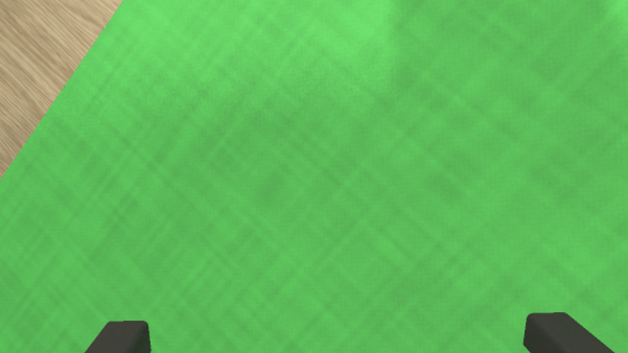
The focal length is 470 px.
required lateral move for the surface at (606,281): right
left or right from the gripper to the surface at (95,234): left
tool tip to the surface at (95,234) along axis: 0.080 m
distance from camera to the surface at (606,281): 0.136 m
